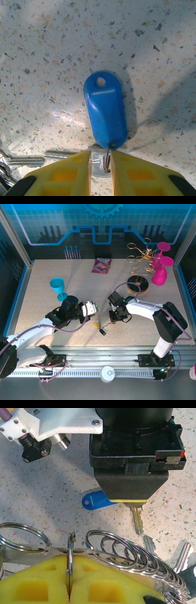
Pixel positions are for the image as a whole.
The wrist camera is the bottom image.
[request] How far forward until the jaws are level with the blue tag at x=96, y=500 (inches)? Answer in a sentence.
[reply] The fingertips would draw even with the blue tag at x=96, y=500 after a forward move of 6.1 inches.
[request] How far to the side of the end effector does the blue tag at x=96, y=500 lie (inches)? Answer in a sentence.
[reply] The sideways correction needed to align the end effector with the blue tag at x=96, y=500 is 1.1 inches right.
